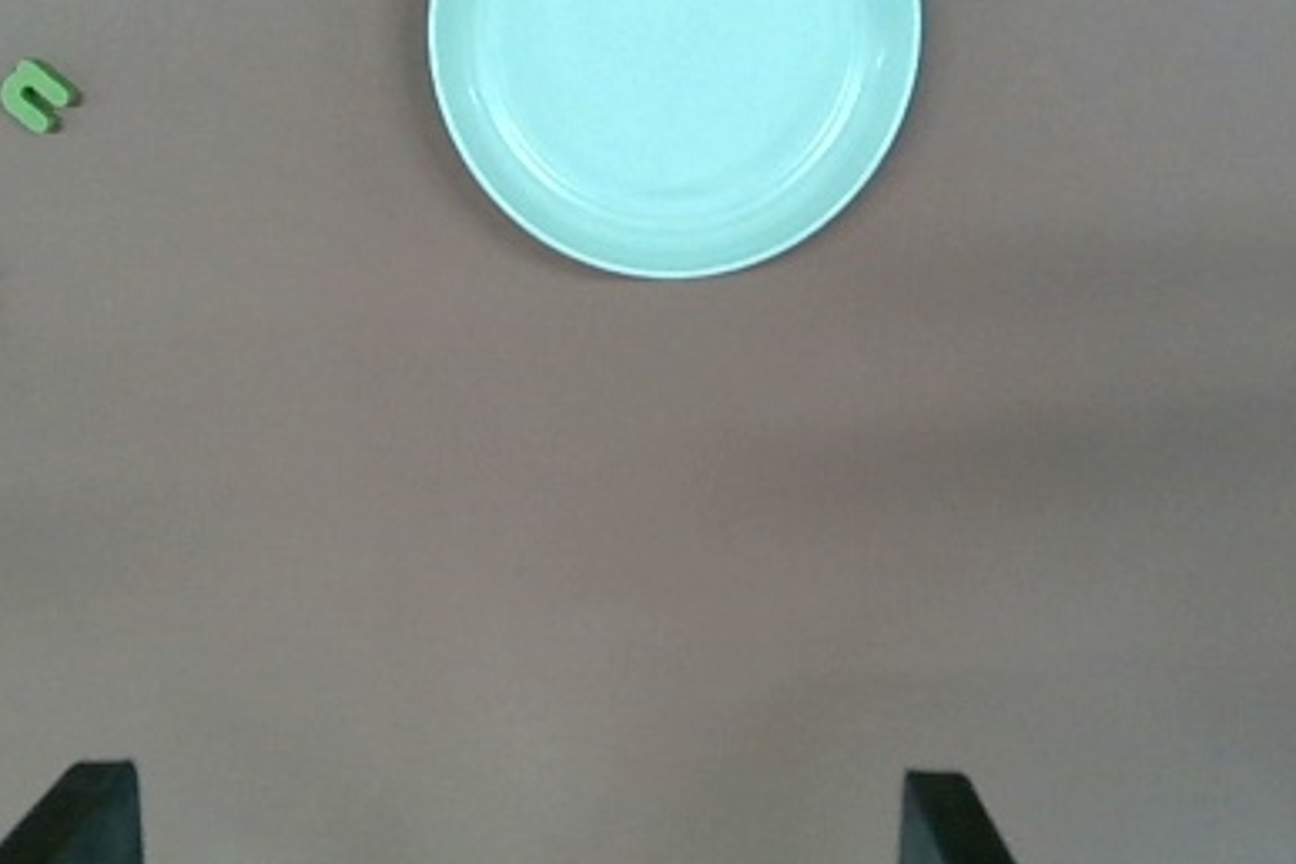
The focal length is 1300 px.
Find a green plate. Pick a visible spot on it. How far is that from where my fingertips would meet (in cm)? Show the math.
Where the fingertips would meet: pixel (532, 801), depth: about 16.4 cm
Green plate: pixel (674, 25), depth: about 53.8 cm
Ahead = object depth - fingertip depth = 53.8 - 16.4 = 37.4 cm
Right of the fingertips: about 3.4 cm
Down from the fingertips: about -18.6 cm
Total distance = sqrt(ahead^2 + right^2 + down^2) = sqrt(37.4^2 + 3.4^2 + (-18.6)^2) = 41.9 cm
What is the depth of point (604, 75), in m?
0.541
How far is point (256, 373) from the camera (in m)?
0.579
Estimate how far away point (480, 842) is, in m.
0.653
